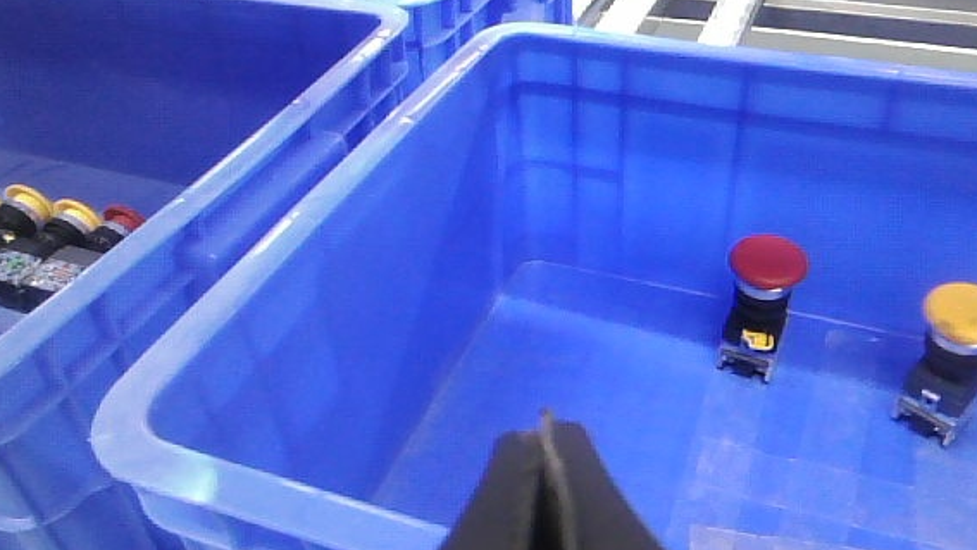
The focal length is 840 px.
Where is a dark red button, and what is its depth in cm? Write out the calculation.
Position in the image: (765, 261)
Edges: (731, 262), (807, 262)
Size in the image = 807 - 731 = 76 px
Physical size: about 3.6 cm
Distance from the camera = focal length * physical size / size in the image = 840 * 3.6 / 76 = 39.8 cm
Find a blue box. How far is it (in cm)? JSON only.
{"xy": [524, 237], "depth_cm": 51.9}
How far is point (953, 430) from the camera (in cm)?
40.1
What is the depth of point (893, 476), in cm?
39.9
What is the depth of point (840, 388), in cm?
44.1
